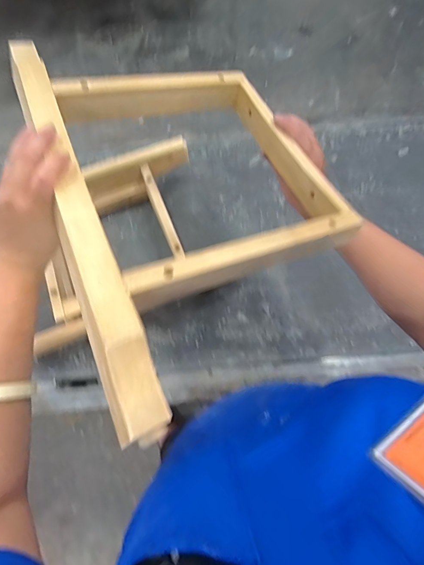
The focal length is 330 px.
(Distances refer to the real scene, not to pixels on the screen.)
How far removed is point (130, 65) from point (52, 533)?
231.0 centimetres

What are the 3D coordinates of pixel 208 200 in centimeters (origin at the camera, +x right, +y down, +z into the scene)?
(-1.0, -21.3, 84.8)

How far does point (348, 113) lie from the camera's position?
1723 millimetres

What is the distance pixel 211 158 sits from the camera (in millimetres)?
882

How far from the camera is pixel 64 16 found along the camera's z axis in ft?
6.251

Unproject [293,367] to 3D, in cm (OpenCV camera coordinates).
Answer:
(16.8, 17.5, 73.0)

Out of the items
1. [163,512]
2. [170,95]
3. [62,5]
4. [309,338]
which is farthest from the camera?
[62,5]

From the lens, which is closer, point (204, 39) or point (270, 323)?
point (270, 323)

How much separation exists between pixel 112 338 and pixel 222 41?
231.4cm

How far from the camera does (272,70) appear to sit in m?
1.914

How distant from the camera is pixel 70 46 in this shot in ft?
6.643

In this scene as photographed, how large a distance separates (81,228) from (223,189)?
61.3 centimetres

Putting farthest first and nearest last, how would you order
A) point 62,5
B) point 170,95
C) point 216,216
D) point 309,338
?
point 62,5, point 216,216, point 309,338, point 170,95

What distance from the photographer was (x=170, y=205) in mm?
842

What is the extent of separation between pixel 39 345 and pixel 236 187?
60.2cm

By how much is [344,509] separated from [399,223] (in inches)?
29.95

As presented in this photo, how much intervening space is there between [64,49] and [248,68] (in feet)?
3.942

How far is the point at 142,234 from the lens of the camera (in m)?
0.830

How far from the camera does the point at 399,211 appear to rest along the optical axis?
2.739 ft

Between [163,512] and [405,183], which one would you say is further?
[405,183]

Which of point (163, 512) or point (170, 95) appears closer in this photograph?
point (163, 512)

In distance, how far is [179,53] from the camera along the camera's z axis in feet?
6.460

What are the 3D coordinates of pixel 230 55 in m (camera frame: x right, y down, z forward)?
(0.110, -1.396, 1.953)
